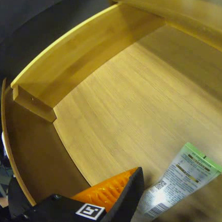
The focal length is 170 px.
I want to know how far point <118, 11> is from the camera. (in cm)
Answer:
23.4 cm.
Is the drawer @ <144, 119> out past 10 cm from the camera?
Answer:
yes
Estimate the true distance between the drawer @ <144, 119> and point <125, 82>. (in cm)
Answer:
Around 7.5 cm, point to point.
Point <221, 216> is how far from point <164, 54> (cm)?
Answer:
It's about 28.0 cm.
